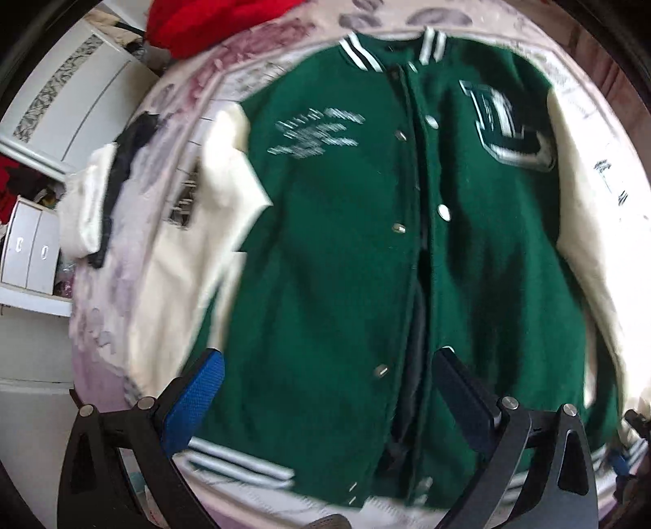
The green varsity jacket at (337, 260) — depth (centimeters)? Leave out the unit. 23.2
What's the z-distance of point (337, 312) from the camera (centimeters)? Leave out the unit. 22.1
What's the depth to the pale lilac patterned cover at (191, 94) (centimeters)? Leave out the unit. 46.4
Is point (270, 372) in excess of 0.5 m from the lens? nope
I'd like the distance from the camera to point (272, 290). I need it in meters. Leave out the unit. 0.243
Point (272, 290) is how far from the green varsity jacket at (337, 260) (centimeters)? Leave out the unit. 7.0
